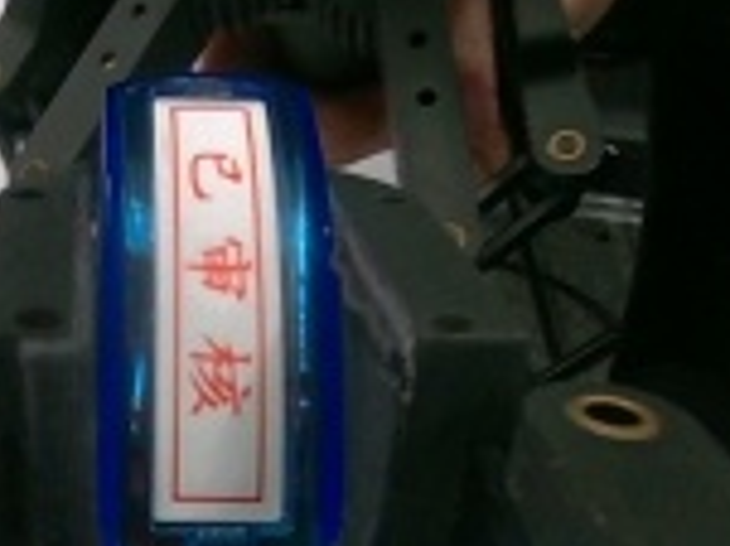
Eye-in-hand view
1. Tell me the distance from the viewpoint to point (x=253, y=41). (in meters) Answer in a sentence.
I'd estimate 0.209 metres.
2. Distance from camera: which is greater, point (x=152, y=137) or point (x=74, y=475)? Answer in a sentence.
I'd go with point (x=152, y=137).
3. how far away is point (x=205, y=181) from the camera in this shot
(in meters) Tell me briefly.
Estimated at 0.105 metres.
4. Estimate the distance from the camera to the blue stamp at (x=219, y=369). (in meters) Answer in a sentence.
The depth is 0.098 metres.
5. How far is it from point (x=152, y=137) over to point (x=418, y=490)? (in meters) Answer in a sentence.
It comes to 0.044 metres.
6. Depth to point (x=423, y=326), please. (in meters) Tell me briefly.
0.088 metres from the camera.
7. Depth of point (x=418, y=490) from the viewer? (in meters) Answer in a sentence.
Point (x=418, y=490) sits about 0.092 metres away.
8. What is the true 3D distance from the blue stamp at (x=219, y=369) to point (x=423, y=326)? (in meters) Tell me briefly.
Estimated: 0.021 metres.
